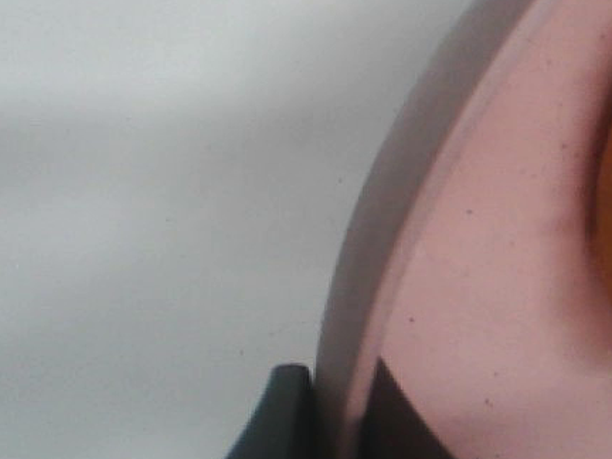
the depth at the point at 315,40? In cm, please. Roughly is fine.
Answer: 23 centimeters.
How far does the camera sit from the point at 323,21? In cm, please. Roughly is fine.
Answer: 23 centimeters.
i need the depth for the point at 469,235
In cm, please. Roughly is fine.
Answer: 13 centimeters.
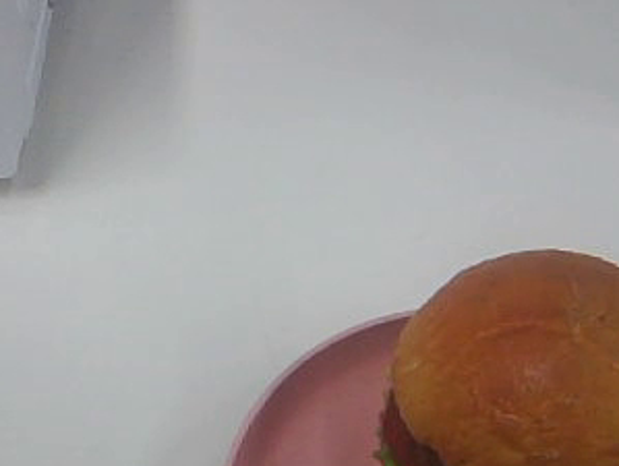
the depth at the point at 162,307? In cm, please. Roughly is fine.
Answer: 47 centimeters.
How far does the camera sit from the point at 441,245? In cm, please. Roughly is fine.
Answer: 50 centimeters.
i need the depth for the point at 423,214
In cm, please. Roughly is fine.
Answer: 52 centimeters.
